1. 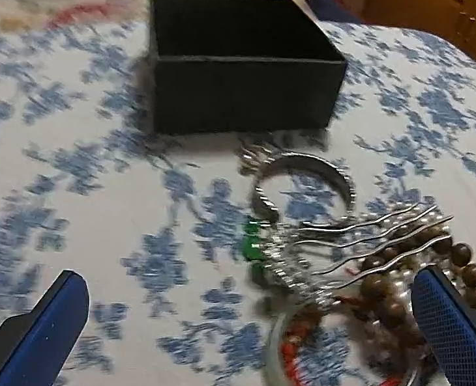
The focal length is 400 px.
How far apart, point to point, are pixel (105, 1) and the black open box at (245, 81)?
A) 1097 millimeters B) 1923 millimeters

A)

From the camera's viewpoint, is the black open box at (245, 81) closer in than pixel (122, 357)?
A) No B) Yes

A)

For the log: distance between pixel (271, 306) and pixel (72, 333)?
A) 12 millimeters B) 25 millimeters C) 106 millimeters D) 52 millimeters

C)

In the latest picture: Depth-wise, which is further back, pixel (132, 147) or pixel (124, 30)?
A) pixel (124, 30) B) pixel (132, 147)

A)

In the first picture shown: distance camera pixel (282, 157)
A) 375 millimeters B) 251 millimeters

B)

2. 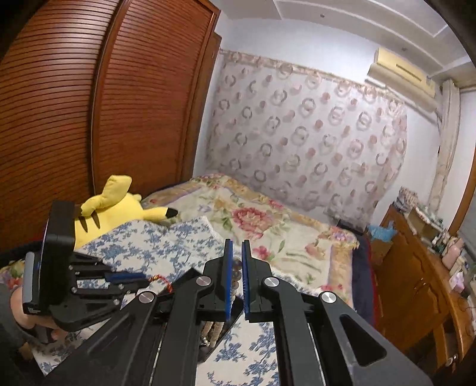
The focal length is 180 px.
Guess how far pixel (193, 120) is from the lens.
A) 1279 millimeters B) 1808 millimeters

A)

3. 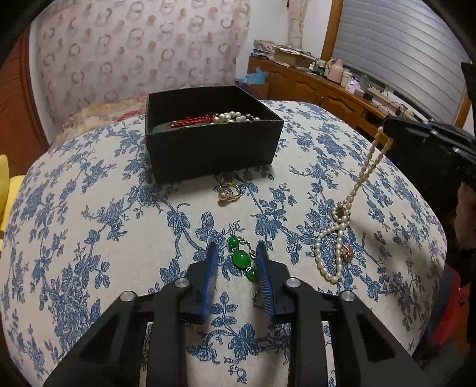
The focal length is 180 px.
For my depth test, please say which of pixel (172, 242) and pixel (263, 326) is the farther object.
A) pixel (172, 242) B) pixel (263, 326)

A)

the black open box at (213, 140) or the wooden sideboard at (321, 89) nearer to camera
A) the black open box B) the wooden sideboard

A)

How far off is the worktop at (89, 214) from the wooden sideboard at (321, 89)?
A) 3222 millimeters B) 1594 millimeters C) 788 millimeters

B)

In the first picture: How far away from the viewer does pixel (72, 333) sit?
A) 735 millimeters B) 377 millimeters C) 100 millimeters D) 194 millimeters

C)

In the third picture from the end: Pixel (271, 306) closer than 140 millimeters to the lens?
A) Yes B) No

B)

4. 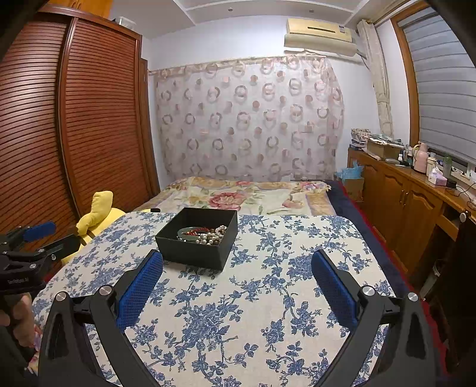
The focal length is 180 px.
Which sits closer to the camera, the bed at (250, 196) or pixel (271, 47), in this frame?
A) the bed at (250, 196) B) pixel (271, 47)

A)

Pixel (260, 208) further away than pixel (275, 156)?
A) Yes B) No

B)

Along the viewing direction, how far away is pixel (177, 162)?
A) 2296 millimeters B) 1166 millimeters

A)

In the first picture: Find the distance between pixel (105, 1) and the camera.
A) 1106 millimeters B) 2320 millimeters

A)

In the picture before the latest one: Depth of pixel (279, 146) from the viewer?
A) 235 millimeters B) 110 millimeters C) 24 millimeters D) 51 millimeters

A)

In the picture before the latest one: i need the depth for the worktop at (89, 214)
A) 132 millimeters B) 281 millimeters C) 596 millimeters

A)

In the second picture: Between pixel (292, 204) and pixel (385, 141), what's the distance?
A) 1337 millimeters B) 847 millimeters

A)

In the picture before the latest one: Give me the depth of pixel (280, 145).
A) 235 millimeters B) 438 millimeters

A)

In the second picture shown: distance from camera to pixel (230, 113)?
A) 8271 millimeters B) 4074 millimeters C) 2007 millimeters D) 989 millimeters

C)

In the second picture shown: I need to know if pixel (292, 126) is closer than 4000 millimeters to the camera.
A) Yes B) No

A)

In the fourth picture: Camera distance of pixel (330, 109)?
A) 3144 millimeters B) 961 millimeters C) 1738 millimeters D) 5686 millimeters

C)

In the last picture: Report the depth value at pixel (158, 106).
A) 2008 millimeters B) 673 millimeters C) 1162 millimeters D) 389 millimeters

A)

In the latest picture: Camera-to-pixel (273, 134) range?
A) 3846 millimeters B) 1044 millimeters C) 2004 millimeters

C)

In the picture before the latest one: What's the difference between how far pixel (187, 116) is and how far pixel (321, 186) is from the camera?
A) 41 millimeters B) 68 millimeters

A)

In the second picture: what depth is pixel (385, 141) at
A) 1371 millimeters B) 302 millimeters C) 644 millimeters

A)

